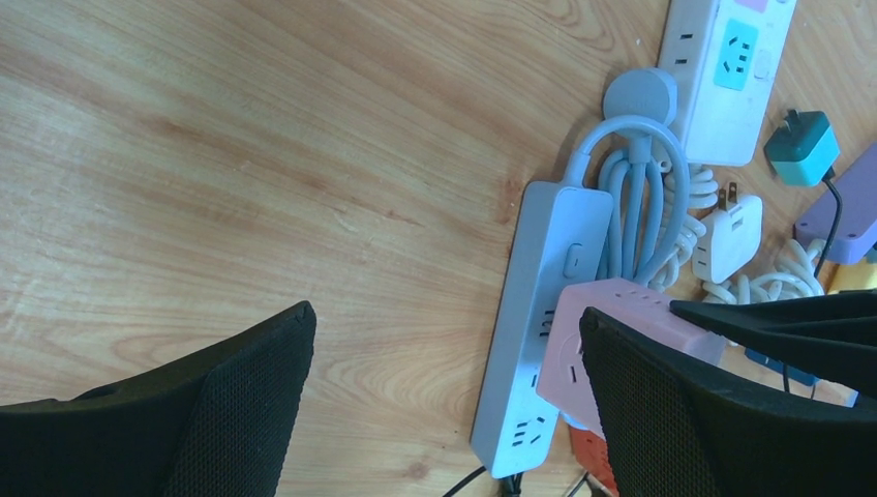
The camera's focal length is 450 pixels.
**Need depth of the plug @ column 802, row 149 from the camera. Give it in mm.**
331 millimetres.

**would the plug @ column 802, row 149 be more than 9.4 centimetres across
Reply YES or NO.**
NO

